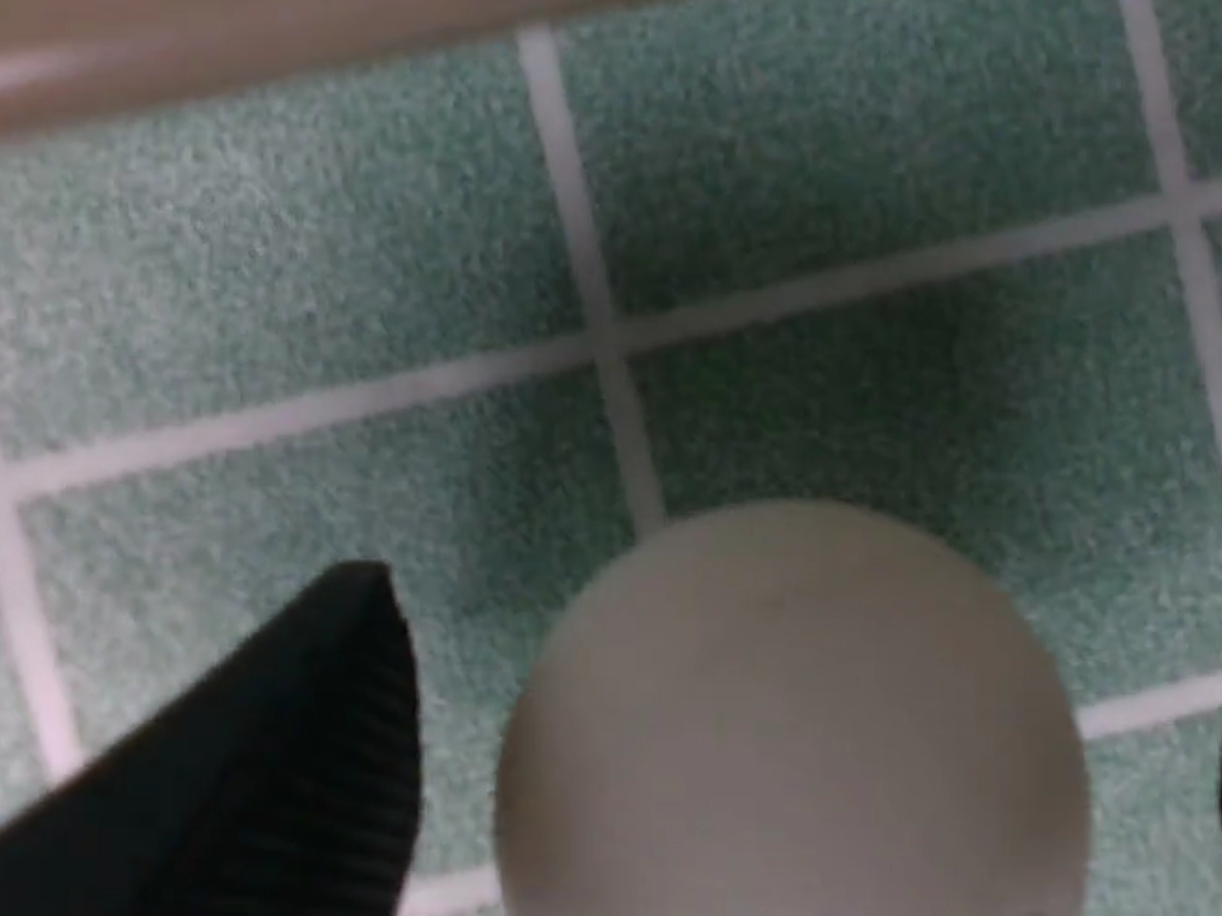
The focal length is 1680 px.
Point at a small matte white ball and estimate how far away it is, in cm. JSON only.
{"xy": [797, 750], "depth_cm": 10.0}
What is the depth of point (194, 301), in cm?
13.0
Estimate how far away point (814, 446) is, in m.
0.135
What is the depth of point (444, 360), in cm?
13.2
